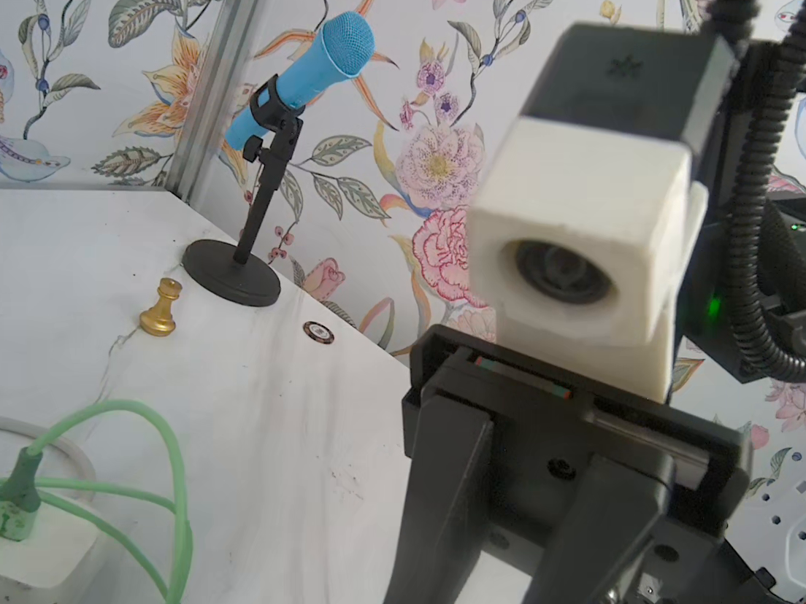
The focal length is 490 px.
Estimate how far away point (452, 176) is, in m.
0.672
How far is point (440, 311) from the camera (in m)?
0.727
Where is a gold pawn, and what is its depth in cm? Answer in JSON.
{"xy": [157, 320], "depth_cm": 43.7}
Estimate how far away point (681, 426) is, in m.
0.130
